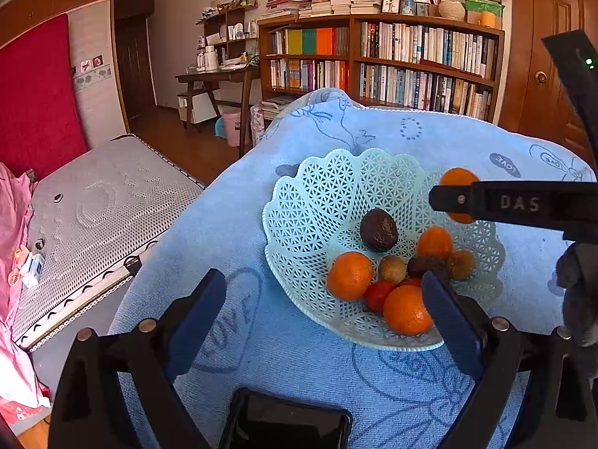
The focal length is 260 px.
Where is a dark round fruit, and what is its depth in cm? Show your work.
Pixel: (378, 230)
Edge pixels: (364, 216), (393, 245)
Size in the image = sqrt((393 - 364)**2 + (245 - 216)**2) = 41 px
Real size ~ 3.8 cm
Distance = focal length * real size / size in the image = 260 * 3.8 / 41 = 24.1 cm
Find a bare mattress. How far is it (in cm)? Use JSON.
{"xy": [101, 211], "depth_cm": 82.8}
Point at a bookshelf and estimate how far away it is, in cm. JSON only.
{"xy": [267, 26], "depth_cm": 155.3}
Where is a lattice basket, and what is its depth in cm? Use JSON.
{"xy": [314, 215], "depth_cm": 25.3}
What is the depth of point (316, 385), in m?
0.141
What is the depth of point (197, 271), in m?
0.161
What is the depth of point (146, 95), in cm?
402.4
